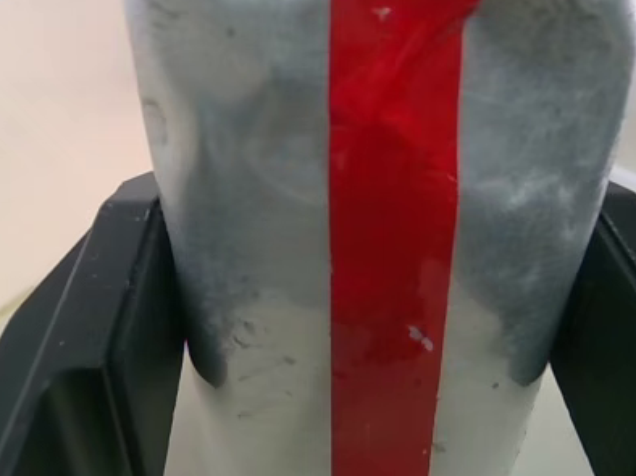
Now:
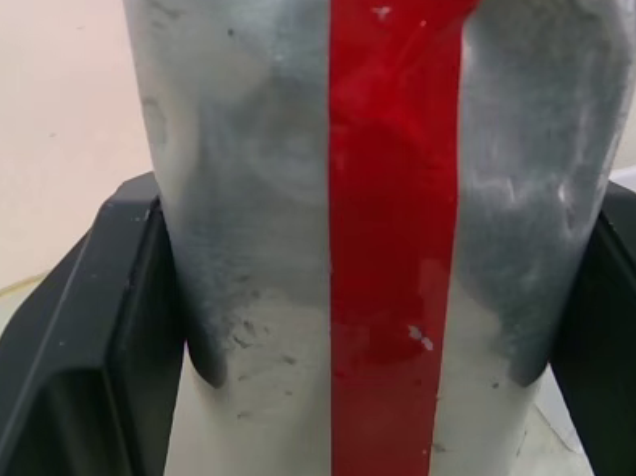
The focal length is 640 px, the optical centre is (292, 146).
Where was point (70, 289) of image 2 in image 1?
on the gripper
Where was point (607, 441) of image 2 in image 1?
on the gripper
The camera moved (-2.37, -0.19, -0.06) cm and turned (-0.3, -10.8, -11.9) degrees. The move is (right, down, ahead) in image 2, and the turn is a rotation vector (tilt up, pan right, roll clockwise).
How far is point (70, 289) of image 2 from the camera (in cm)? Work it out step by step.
Match in image 1: it moves with the camera, so can't triangulate
Estimated depth ≈ 6.7 cm
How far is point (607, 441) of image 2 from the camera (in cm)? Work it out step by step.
Match in image 1: it moves with the camera, so can't triangulate
Estimated depth ≈ 7.2 cm
